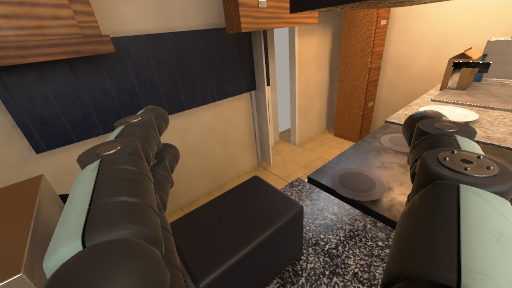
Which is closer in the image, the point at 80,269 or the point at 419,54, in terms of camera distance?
the point at 80,269

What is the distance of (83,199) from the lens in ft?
0.20

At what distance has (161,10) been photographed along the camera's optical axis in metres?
1.48

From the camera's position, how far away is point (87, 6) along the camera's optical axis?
0.98 meters

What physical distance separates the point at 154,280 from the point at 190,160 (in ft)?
6.69

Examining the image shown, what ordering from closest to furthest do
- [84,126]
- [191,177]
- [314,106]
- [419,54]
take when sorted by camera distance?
[84,126]
[191,177]
[419,54]
[314,106]

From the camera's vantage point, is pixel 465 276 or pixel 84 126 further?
pixel 84 126

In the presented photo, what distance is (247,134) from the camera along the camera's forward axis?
233.5 centimetres

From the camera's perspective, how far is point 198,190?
7.077 ft

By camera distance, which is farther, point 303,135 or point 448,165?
point 303,135

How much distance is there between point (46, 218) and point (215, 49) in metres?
1.75

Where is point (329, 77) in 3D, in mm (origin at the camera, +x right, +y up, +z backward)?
(1017, 920, -2952)

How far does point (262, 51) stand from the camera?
75.02 inches

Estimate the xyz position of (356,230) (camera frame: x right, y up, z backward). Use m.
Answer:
(0.286, -0.246, -0.606)

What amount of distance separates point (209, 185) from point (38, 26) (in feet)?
5.50

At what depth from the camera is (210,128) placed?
6.631ft

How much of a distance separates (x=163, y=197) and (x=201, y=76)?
179.6 cm

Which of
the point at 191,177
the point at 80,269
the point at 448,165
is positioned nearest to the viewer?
the point at 80,269

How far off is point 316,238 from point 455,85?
5.582 ft

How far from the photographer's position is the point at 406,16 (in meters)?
2.22

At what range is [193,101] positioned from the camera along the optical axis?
1.79 meters

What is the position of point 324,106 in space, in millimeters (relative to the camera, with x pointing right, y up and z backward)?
(994, 544, -3095)

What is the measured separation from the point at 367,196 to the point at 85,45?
1332 millimetres
